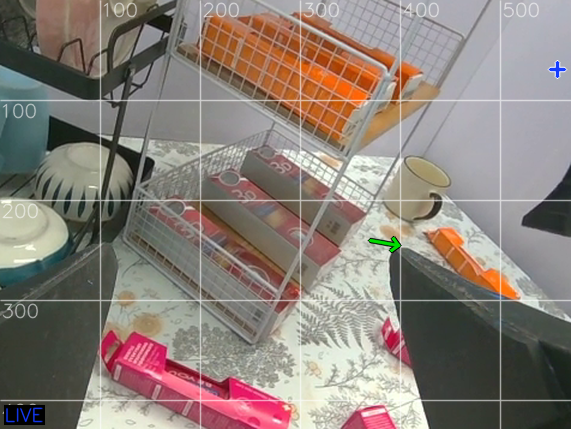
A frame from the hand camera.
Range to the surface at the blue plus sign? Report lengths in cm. ~85.9 cm
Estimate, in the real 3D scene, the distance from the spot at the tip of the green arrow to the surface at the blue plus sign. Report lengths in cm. ~44.3 cm
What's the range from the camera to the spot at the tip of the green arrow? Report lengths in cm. ~77.2 cm
